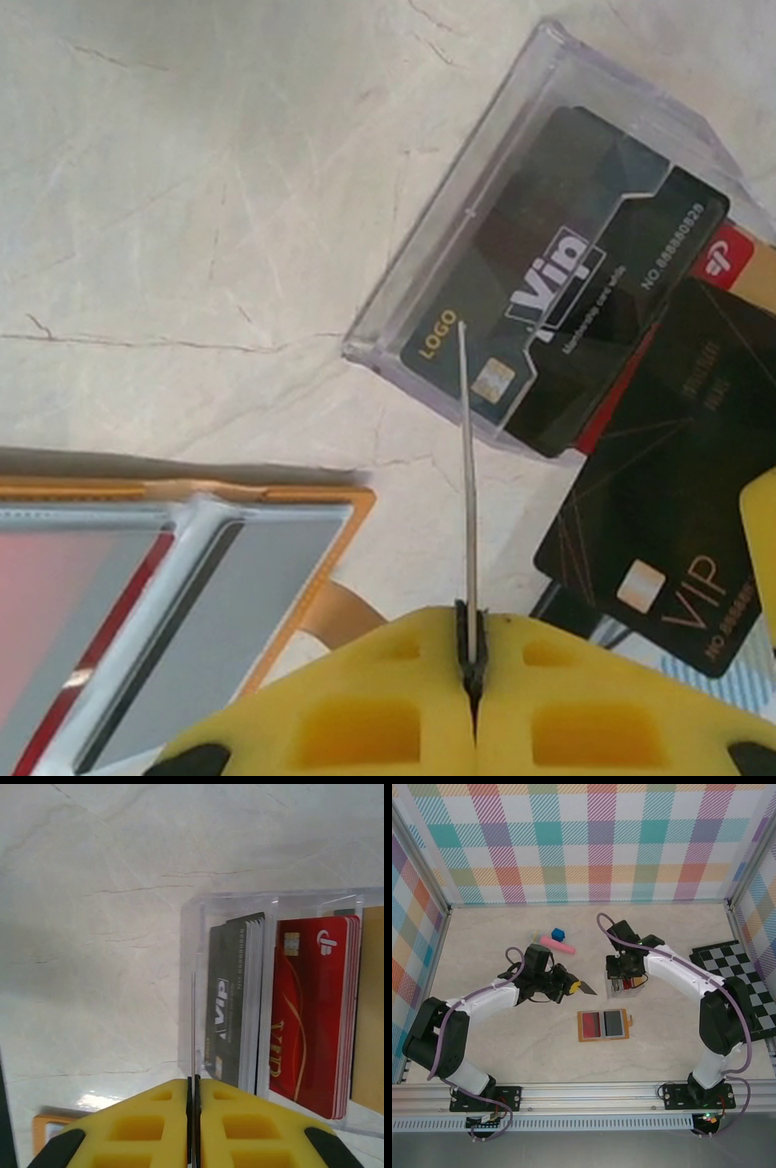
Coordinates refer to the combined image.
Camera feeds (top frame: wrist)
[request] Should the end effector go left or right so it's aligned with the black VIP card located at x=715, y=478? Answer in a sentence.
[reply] To line up with the black VIP card located at x=715, y=478, the gripper must shift right.
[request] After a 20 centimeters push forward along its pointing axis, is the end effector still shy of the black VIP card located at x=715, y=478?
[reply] No
